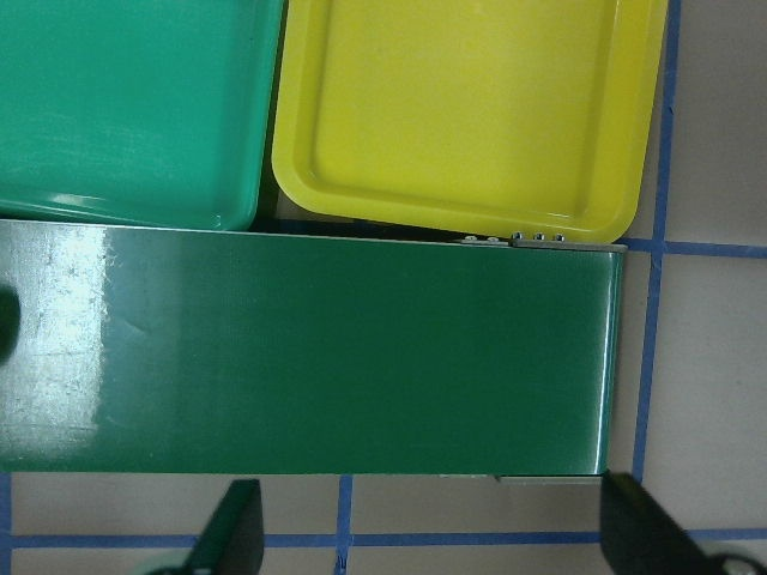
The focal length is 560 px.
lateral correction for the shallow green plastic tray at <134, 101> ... Left 19 centimeters.
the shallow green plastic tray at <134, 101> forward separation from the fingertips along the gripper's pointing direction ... 24 centimeters.
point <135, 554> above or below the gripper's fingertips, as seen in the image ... Below.
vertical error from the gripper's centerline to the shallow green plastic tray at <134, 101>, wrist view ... Up 16 centimeters.
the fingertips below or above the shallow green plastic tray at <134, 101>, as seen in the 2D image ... Below.
